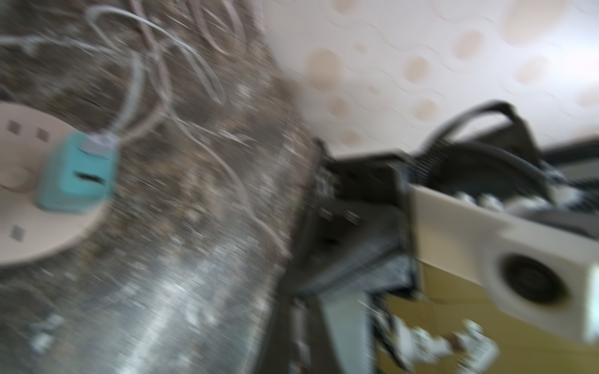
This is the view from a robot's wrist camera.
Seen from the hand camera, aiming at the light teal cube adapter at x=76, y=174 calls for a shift up.
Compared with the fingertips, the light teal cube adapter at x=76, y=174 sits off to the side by 0.14 m to the left.
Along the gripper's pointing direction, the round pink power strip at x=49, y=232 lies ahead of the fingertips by 0.05 m.
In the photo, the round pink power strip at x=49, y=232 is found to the left of the gripper.
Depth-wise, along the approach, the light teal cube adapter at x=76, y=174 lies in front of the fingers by 0.06 m.
